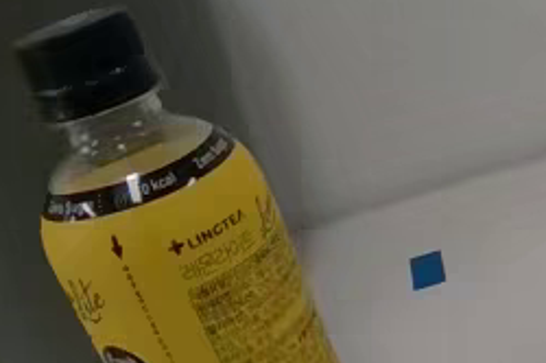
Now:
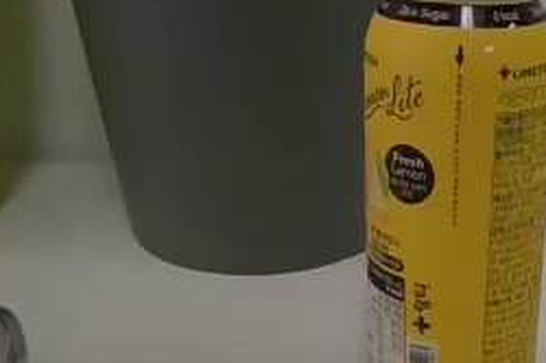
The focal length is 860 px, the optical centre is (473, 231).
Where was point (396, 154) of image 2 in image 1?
[109, 356]
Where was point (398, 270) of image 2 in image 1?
out of view
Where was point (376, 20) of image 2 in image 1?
[44, 224]
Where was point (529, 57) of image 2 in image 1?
[203, 220]
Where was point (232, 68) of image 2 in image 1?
[28, 241]
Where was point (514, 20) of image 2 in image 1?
[171, 184]
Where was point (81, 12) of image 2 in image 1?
out of view
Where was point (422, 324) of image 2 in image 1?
out of view
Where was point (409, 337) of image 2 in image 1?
out of view
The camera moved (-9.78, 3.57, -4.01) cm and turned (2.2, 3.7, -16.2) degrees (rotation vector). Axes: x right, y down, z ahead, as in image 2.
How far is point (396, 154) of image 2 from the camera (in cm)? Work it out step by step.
In image 1: (109, 356)
Lens distortion: small
Corrected for the turn = (109, 356) rotated by (-2.2, -3.7, 16.2) degrees = (14, 275)
Disparity in x = 14 - 396 = -382 px
Pixels from centre = 14 - 473 = -459 px
Depth = (focal length * move right - pixels from centre * move ahead) / disparity = (860 * (-9.78) - (-459) * (-4.01)) / (-382) = (-8410.8 - 1840.59) / (-382) = -10251.39 / (-382) = 26.8 cm
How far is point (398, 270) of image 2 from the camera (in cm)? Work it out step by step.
In image 1: out of view, so can't triangulate
Depth: about 28.5 cm
